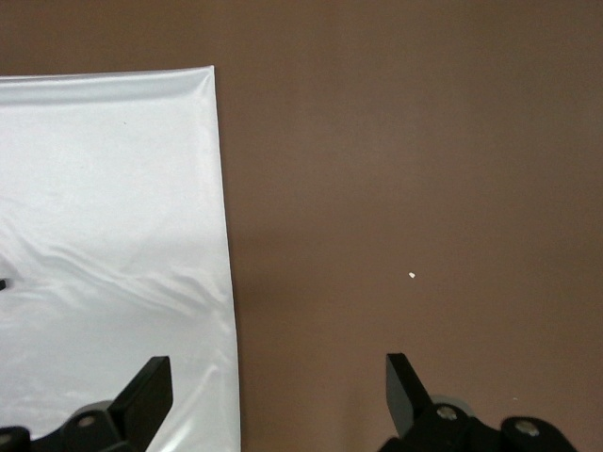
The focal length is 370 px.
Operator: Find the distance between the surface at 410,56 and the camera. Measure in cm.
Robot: 57.7 cm.
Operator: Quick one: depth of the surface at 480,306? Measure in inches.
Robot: 24.5 in.
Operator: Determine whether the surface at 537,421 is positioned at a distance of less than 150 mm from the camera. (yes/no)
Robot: Yes.
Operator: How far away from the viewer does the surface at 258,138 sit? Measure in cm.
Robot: 58.6 cm.
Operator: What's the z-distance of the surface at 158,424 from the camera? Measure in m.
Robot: 0.135 m.
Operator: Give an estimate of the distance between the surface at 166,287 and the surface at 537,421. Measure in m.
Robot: 0.590 m.
